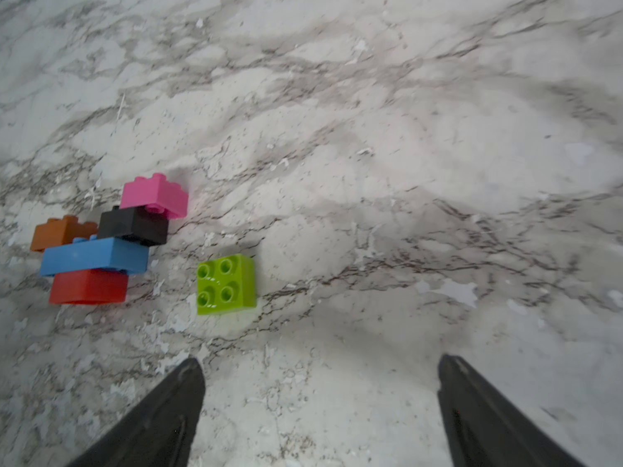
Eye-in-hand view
- Which direction word would mislead someone about where the orange brick @ column 54, row 233 is relative to the pink brick @ column 153, row 193, right or left?
- Right
- If a banner gradually covered the image from the top down, which of the pink brick @ column 153, row 193 or the green brick @ column 225, row 276 would be hidden first?
- The pink brick
- To put the orange brick @ column 54, row 233 on the opposite side of the green brick @ column 225, row 276 in the camera's view, should it be moved right or left?
- Right
- A graduated filter darkens the photo progressively toward its bottom edge. Which of the pink brick @ column 153, row 193 or the green brick @ column 225, row 276 gets darkened more?
- The green brick
- Which side of the image, right or left, is farther from the pink brick @ column 153, row 193?
- Right
